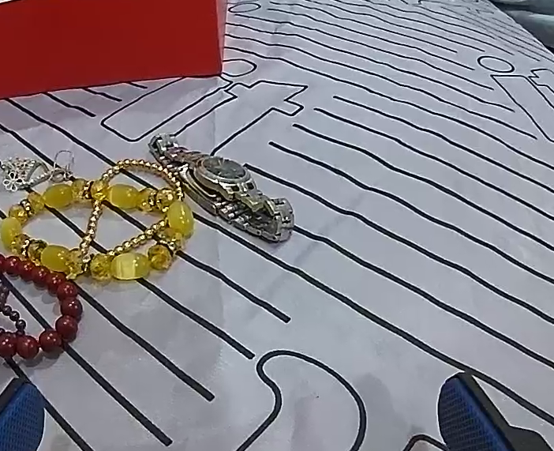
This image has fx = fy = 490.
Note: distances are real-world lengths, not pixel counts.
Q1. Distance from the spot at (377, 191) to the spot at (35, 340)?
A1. 14.6 centimeters

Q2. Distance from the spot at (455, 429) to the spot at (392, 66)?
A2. 24.0 centimeters

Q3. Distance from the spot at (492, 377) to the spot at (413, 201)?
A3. 8.4 centimeters

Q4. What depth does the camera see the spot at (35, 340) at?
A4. 14.3 centimeters

